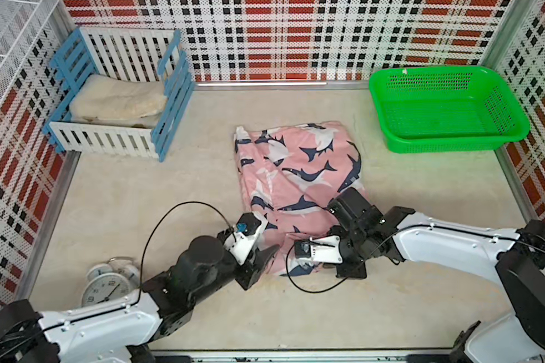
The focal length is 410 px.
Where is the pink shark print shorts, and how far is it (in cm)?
(290, 176), 103.2 cm
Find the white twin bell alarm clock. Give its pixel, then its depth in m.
(111, 281), 0.832 m
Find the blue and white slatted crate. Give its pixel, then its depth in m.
(119, 89), 1.175 m
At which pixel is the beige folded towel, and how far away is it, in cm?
(99, 98), 114.0 cm
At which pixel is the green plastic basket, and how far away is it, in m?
(432, 110), 1.183 m
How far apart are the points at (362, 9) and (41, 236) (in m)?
0.994
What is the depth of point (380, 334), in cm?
80.5
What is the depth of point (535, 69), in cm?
102.1
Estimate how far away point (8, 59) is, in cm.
70.8
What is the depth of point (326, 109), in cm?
120.1
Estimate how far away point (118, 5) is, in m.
1.077
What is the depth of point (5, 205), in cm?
87.6
